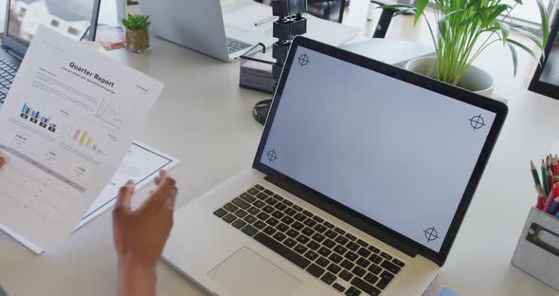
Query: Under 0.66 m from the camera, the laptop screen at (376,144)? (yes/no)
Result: no
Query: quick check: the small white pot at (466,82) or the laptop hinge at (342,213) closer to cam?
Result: laptop hinge
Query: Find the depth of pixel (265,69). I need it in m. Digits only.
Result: 1.438
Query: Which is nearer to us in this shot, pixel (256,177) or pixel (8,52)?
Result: pixel (256,177)
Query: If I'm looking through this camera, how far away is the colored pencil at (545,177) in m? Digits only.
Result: 0.971
